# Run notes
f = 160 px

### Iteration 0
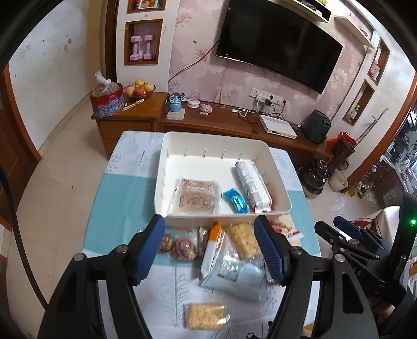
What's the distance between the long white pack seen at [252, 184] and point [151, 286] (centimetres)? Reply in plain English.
Close to 35.6 centimetres.

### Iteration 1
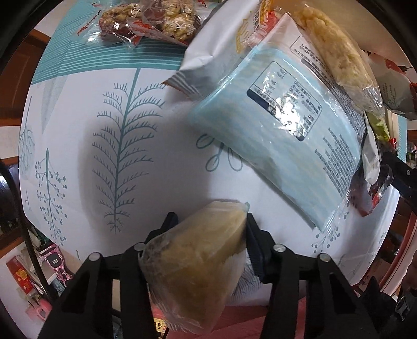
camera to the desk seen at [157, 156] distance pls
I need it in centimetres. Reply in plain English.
Estimated at 8.6 centimetres.
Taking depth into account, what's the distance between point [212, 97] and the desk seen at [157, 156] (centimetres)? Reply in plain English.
Looks like 4.5 centimetres.
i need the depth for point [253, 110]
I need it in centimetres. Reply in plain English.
I'd estimate 8.0 centimetres.

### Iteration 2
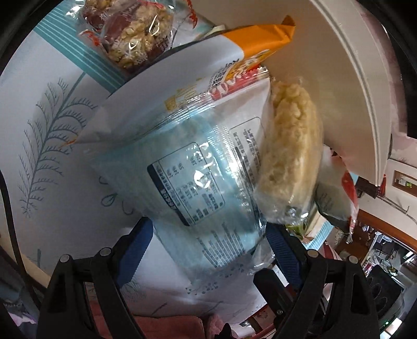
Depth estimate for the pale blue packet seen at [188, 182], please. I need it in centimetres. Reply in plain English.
About 9.7 centimetres from the camera.

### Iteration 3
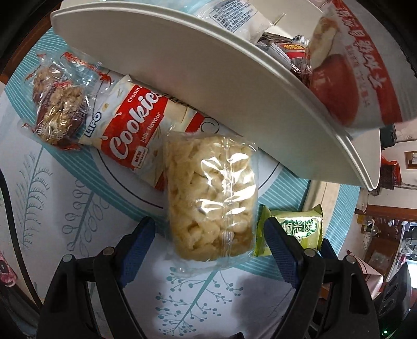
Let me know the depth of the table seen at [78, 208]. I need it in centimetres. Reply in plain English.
8.3 centimetres or so.
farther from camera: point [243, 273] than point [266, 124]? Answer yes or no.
yes
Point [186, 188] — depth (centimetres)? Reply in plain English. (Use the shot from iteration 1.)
Estimated at 8.9 centimetres.
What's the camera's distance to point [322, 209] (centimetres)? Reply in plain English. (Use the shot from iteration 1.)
Depth: 9.2 centimetres.
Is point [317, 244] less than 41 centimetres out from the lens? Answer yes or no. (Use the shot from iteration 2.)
yes
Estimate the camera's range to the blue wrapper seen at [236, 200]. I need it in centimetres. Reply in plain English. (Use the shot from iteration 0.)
I'd say 40.5 centimetres.
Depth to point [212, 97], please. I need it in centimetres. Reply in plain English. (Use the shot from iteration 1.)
7.8 centimetres or so.
